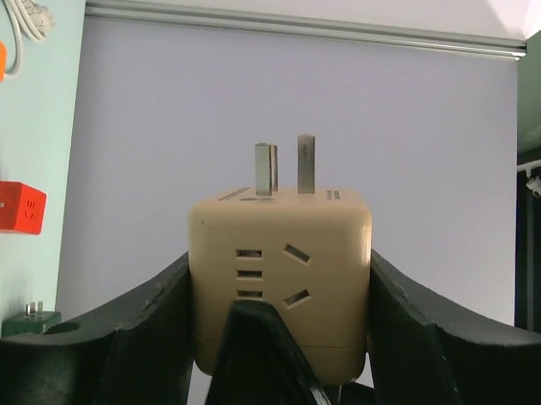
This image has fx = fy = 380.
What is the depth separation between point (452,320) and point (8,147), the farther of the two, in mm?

about 450 millimeters

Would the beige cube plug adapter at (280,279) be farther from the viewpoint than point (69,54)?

no

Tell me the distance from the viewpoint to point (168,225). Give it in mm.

about 745 millimeters

